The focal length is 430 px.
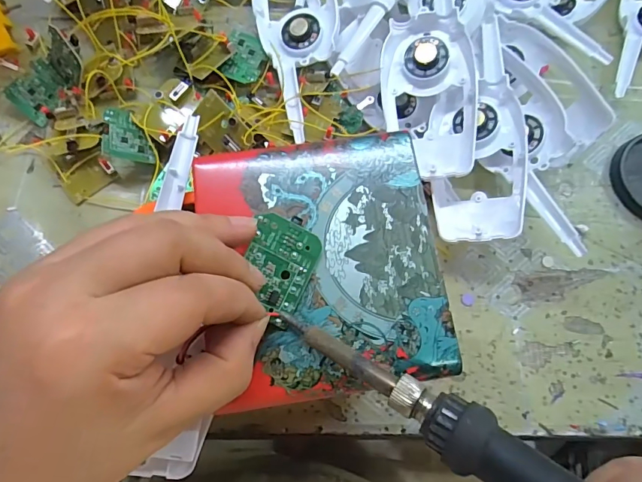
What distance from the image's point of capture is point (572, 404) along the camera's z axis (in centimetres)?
26.6

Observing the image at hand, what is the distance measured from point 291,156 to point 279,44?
0.146 metres

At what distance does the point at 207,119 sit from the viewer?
0.925 ft

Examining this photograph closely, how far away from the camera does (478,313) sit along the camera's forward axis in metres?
0.280

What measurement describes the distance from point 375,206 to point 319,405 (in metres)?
0.133

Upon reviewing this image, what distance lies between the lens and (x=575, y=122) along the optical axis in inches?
11.43

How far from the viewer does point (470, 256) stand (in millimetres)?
291

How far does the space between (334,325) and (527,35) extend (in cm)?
25.7

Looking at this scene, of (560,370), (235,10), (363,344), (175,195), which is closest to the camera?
(363,344)

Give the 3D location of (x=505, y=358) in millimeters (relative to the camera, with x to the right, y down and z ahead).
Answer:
(116, 74, 272)

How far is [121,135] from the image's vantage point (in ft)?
0.942

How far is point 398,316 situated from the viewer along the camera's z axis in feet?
0.614

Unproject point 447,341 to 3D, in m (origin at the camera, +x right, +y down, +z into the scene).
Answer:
(0.054, 0.043, 0.184)

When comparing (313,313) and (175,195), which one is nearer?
(313,313)

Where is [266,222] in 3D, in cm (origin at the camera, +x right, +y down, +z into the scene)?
(-2.3, -0.8, 18.5)

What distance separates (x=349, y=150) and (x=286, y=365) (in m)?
0.104

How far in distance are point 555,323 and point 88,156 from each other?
33.2cm

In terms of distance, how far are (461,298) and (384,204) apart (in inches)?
4.57

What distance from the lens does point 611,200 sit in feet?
0.996

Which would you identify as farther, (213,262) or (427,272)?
(427,272)

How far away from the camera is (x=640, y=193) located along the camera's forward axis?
0.300m

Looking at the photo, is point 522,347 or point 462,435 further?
point 522,347

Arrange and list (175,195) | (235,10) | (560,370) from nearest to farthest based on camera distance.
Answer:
(175,195) < (560,370) < (235,10)
